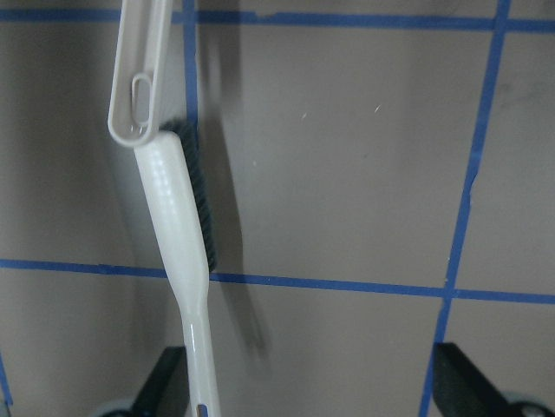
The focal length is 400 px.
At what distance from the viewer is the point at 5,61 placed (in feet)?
1.14

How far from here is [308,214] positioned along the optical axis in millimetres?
372

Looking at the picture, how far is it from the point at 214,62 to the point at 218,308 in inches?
9.41

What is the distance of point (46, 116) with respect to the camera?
36.1 centimetres

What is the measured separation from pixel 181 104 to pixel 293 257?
0.17 m

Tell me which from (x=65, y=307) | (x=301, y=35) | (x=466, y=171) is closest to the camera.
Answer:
(x=301, y=35)

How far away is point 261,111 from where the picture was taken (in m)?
0.34

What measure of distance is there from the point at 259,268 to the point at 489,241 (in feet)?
0.71

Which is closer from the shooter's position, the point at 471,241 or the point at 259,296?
the point at 471,241

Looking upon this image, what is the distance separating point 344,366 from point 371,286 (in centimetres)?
10.0

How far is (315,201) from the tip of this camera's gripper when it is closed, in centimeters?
21.8

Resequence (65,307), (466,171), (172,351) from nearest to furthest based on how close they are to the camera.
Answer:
(172,351)
(466,171)
(65,307)

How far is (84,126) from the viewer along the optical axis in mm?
361

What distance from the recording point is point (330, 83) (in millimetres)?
332

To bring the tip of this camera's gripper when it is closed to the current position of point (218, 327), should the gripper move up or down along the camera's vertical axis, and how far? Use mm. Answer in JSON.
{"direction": "down", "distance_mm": 67}

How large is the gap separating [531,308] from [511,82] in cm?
21.7

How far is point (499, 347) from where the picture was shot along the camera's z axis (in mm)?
403

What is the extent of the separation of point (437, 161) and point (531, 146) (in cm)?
7.7

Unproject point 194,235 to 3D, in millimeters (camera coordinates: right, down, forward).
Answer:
(-72, 25, 327)

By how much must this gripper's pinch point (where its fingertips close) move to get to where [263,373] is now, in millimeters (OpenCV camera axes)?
(-32, 122, 277)

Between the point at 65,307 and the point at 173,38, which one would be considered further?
the point at 65,307

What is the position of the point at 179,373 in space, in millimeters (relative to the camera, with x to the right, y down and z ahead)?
(-34, 55, 132)

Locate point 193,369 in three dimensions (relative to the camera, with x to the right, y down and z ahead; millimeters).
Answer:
(-78, 143, 350)

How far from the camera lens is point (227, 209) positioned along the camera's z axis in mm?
376

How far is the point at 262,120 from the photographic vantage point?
34.7 centimetres

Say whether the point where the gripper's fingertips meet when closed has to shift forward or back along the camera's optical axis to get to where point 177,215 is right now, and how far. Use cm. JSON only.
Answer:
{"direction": "forward", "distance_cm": 15.9}

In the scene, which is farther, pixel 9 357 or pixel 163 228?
pixel 9 357
